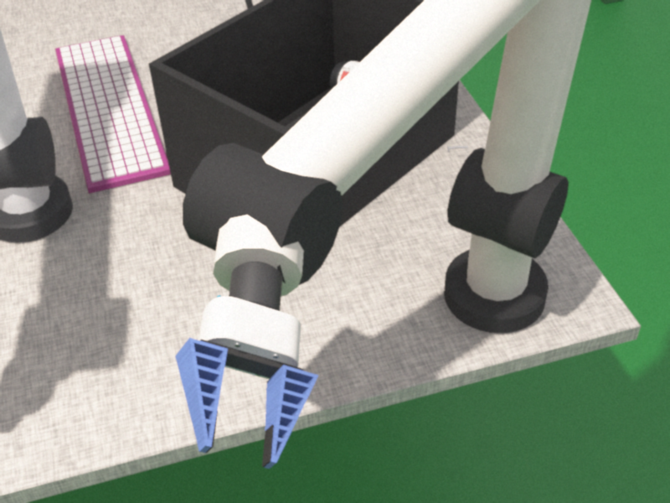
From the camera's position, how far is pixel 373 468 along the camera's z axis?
174.8 centimetres

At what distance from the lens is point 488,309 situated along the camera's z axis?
1119 mm

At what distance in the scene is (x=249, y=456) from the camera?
1.775m

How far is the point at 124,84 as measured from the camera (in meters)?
1.551

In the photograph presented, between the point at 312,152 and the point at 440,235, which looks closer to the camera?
the point at 312,152

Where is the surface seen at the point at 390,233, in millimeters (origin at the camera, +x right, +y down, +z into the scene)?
(81, -26, 1277)

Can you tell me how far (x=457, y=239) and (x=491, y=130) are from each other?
0.288m

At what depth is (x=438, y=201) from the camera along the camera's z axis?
4.345 ft

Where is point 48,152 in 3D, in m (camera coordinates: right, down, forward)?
(-0.410, -0.142, 1.260)

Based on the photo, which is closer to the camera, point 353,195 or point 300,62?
point 353,195

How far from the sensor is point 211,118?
118.1 centimetres

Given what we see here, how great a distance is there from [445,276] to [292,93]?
452mm

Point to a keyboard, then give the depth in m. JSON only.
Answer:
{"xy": [110, 115], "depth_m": 1.479}

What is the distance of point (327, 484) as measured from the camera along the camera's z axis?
1.724 m

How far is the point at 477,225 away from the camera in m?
1.045

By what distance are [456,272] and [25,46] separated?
39.31 inches

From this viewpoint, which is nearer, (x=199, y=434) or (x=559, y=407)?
(x=199, y=434)

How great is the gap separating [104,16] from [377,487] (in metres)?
1.072
